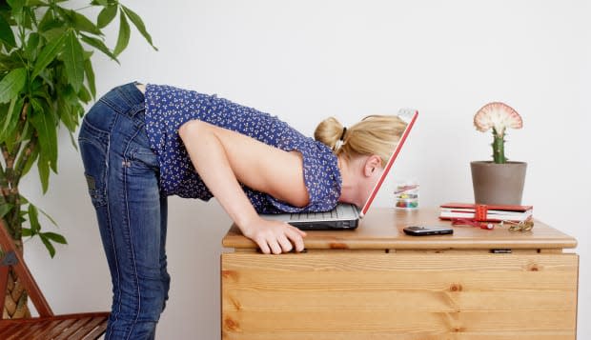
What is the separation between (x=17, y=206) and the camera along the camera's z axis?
2.04 metres

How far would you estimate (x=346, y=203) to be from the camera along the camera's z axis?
1.69m

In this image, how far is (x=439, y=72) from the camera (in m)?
2.24

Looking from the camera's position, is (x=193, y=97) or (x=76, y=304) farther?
(x=76, y=304)

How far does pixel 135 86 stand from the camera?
1.53 metres

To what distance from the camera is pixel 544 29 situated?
221cm

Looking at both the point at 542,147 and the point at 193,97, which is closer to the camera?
the point at 193,97

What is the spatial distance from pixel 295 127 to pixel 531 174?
875 mm

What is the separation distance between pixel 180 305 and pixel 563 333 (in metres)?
1.49

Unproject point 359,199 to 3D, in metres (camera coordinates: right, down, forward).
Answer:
(0.17, 0.08, 1.62)

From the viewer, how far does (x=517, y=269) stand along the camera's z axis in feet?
4.46

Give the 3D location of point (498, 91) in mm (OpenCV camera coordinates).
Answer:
(728, -281, 2240)

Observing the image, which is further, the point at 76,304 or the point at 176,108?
the point at 76,304

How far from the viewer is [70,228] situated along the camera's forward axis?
8.04 feet

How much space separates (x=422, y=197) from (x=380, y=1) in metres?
0.73

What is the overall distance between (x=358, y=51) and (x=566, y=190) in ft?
2.97

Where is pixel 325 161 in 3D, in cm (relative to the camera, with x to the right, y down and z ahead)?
(7, -2, 152)

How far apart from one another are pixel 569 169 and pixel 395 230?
107 centimetres

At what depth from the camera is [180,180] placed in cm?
150

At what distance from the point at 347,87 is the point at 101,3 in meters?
0.90

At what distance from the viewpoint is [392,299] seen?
1.36 meters
